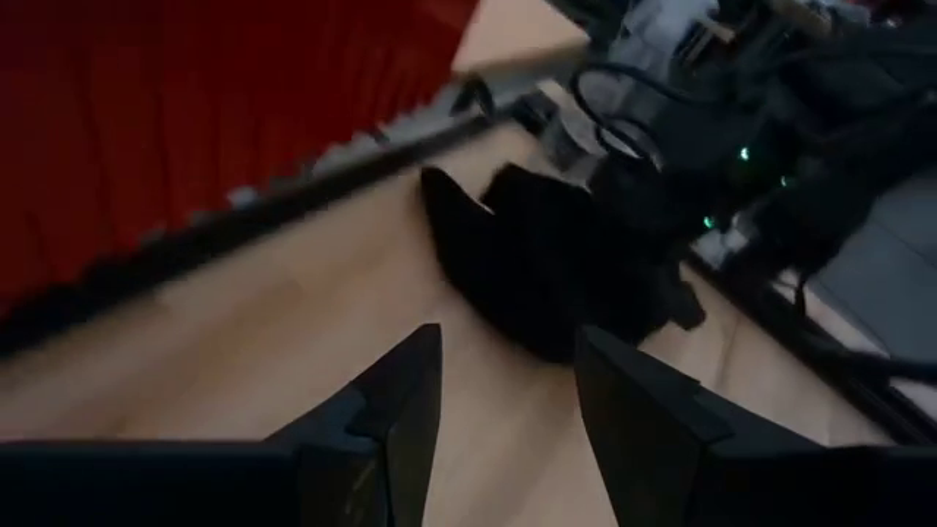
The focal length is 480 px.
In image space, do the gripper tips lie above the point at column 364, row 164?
No.
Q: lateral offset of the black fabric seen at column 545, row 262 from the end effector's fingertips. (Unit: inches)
Approximately 2.0 inches to the right.
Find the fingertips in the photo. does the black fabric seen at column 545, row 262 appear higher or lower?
In the photo, the black fabric seen at column 545, row 262 appears higher than the fingertips.
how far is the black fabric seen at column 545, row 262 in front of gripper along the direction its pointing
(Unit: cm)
Roughly 28.9 centimetres ahead of the tips.
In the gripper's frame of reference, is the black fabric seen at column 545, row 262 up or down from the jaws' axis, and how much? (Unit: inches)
Move the gripper 3.1 inches down.
